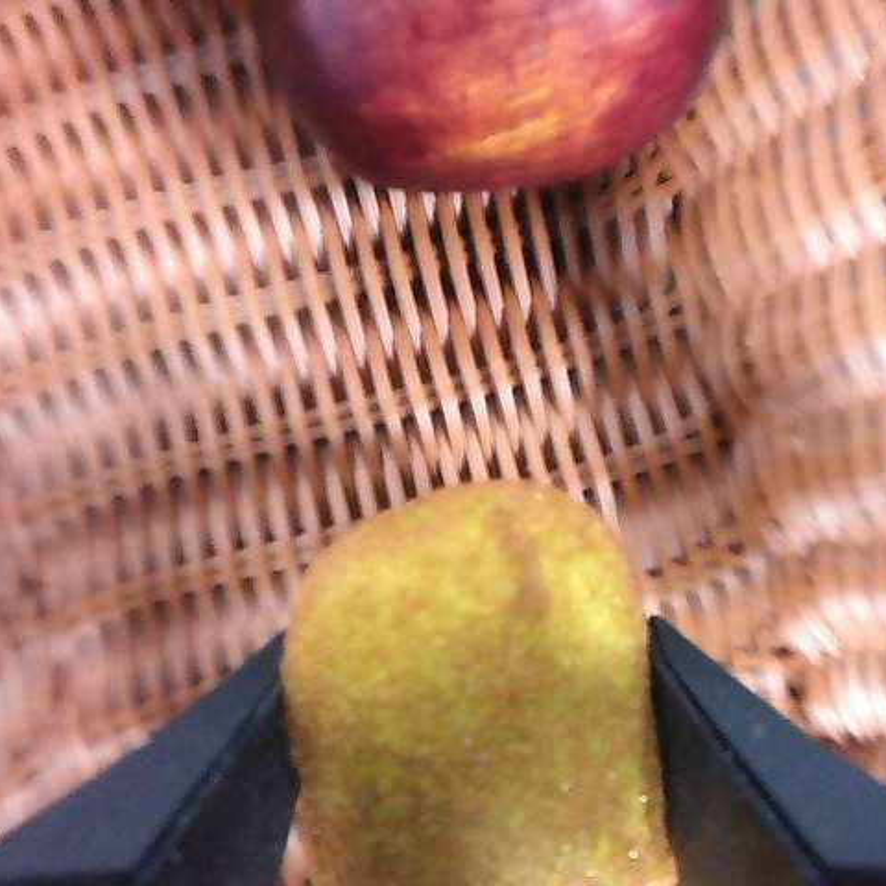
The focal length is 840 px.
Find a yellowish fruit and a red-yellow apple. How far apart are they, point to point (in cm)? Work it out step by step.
Yellowish fruit: pixel (475, 693), depth ~ 9.5 cm
Red-yellow apple: pixel (484, 74), depth ~ 10.5 cm
Gap across the image ~ 7.4 cm
Depth gap = 10.5 - 9.5 = 1.0 cm
Total distance = sqrt(gap across the image**2 + depth gap**2) = sqrt(7.4**2 + 1.0**2) = 7.5 cm
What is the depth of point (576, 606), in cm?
9.9
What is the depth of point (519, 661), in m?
0.095
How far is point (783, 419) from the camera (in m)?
0.142
